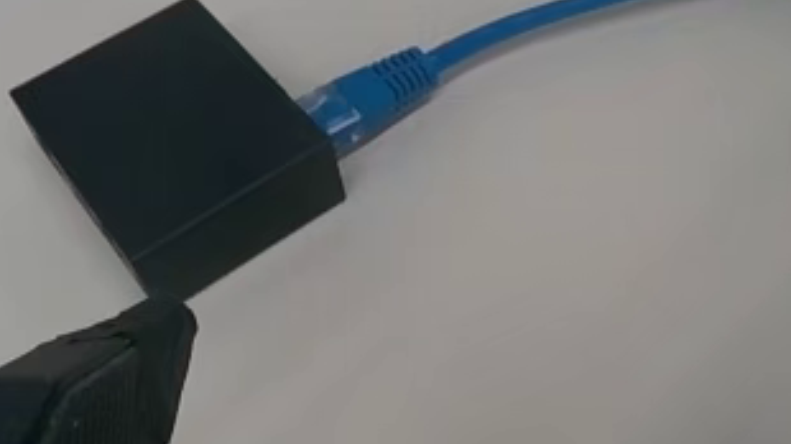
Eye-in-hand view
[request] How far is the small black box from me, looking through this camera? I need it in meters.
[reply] Maybe 0.202 m.
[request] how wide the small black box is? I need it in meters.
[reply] roughly 0.046 m
